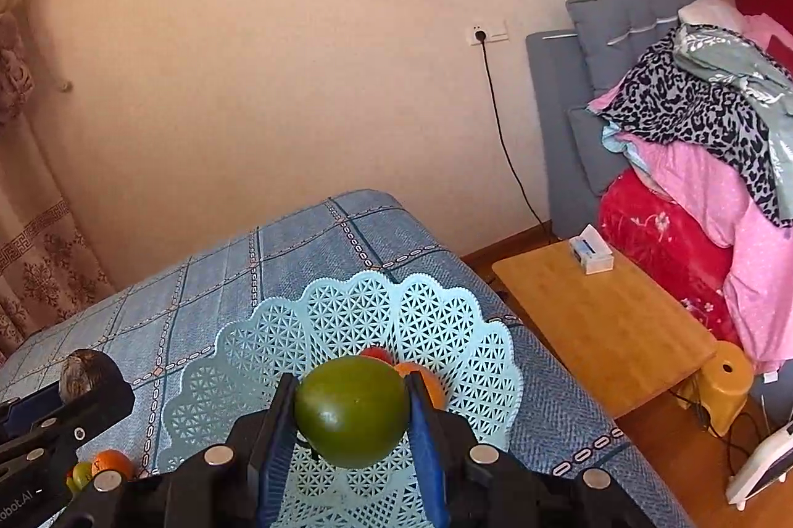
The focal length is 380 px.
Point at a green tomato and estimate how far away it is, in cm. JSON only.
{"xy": [353, 403], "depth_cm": 10.0}
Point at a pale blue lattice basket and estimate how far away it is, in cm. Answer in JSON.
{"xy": [339, 520], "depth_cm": 18.3}
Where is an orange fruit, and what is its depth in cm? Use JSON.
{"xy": [109, 459], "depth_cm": 24.4}
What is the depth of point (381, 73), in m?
1.09
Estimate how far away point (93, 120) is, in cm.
92.5
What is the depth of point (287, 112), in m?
1.09
